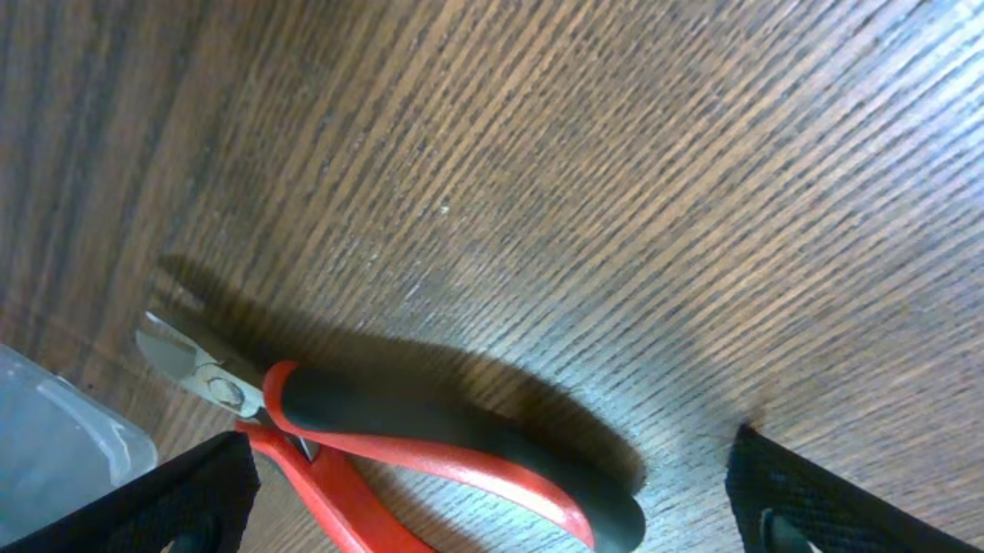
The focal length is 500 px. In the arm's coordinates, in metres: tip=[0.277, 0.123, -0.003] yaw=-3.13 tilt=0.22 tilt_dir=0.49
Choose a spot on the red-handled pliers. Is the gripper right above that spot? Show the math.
Red-handled pliers: pixel (415, 450)
Spot straight below the gripper: (486, 457)
Error right in the picture ≈ -0.013 m
Error up in the picture ≈ 0.003 m
Picture right, in the arm's axes = (cos(yaw), sin(yaw)) = (cos(-3.13), sin(-3.13)) = (-1.000, -0.012)
Picture up, in the arm's axes = (-sin(yaw), cos(yaw)) = (0.012, -1.000)
Move = error right × picture right + error up × picture up = -0.013 × (-1.000, -0.012) + 0.003 × (0.012, -1.000) = (0.013, -0.003) m
Target = tip + move = (0.277, 0.123) + (0.013, -0.003) = (0.290, 0.120) m
Length of the move = √(0.013² + (-0.003)²) = 0.013 m
Lined up (within 0.02 m)? 0.013 < 0.02, so yes
